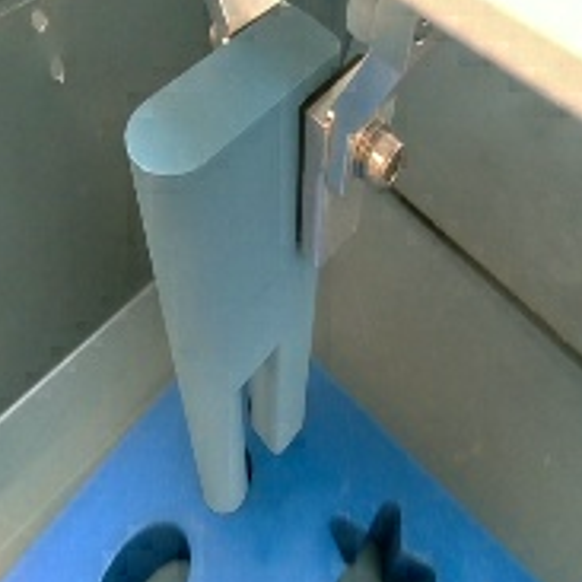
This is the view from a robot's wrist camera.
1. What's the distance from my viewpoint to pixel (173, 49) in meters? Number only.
0.283
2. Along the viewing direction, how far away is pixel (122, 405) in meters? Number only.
0.285
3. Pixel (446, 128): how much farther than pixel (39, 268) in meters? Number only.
0.075
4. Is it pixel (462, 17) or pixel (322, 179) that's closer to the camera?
pixel (462, 17)
